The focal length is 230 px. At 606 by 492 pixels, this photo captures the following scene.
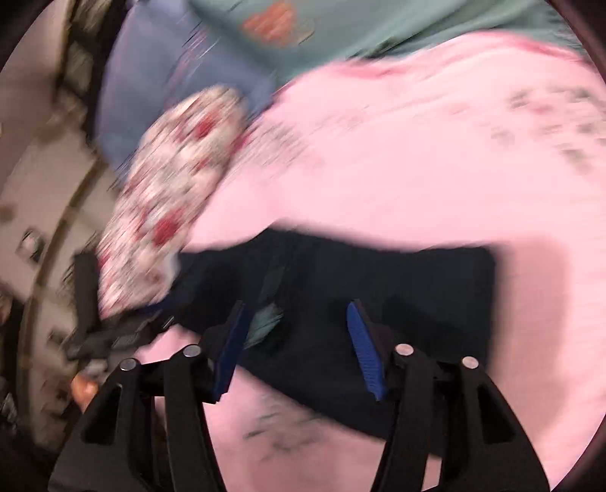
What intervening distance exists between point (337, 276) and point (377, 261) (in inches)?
1.55

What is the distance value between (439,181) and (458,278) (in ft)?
0.37

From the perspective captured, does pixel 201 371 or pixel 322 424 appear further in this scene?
pixel 322 424

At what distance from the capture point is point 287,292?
0.24 m

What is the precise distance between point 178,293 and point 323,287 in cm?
25.5

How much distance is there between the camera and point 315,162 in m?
0.34

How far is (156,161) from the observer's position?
56.5 centimetres

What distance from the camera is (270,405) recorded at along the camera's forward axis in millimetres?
182

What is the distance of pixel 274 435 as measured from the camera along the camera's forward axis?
158mm

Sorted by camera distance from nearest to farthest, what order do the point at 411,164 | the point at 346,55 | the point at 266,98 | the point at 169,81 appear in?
the point at 411,164 → the point at 346,55 → the point at 266,98 → the point at 169,81

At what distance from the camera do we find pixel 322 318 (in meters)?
0.20

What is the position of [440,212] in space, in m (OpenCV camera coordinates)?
(0.133, -0.033, 0.193)

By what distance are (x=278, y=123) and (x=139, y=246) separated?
42.6 cm

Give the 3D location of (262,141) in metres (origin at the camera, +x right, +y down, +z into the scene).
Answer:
(-0.088, -0.243, 0.496)

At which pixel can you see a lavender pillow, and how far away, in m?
(159, 95), 0.647 m

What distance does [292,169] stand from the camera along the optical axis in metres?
0.37

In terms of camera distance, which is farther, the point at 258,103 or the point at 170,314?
the point at 258,103

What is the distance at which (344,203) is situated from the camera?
10.72 inches

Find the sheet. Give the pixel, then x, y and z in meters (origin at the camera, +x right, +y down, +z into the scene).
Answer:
(417,159), at (0.136, -0.101, 0.234)
